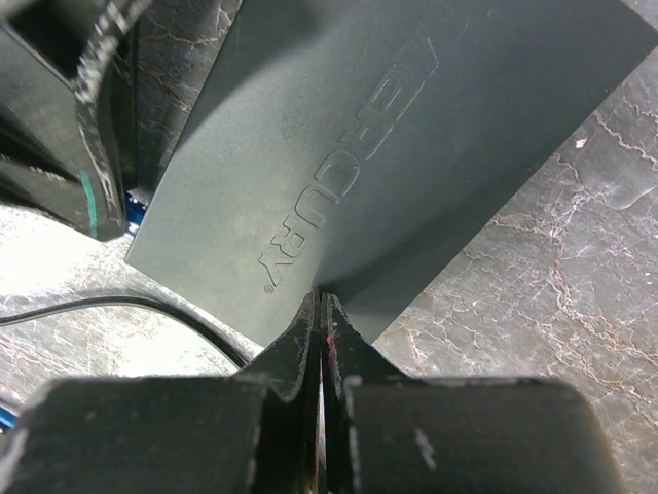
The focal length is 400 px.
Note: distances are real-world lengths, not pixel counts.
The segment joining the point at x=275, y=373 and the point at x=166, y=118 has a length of 4.7 inches.
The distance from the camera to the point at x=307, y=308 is 5.1 inches.
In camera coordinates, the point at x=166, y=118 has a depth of 6.2 inches.
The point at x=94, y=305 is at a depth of 7.4 inches.
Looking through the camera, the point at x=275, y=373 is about 3.2 inches away.
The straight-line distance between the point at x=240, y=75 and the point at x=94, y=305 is 5.2 inches.
